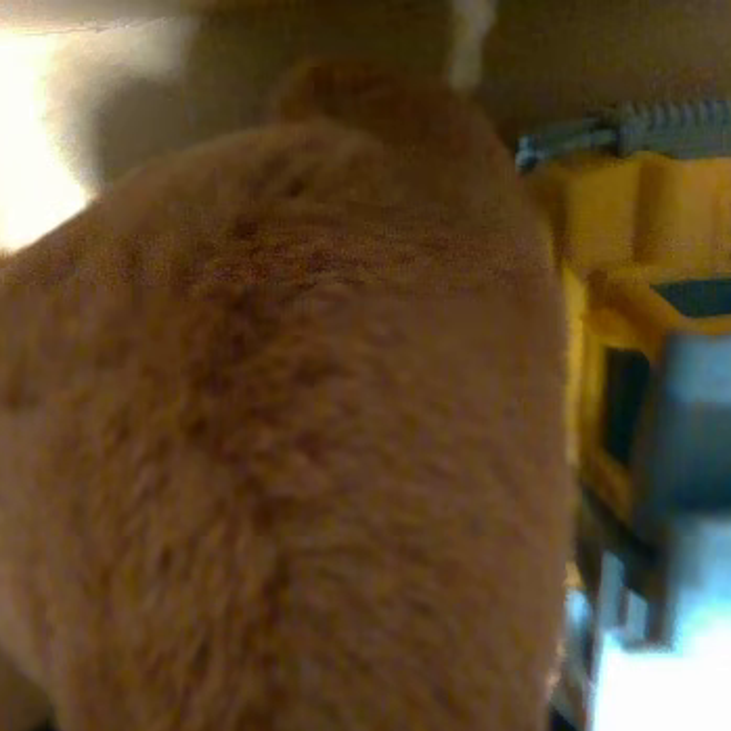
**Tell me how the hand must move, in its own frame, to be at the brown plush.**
Left by 0.9 cm, then up by 3.0 cm, then back by 2.1 cm.

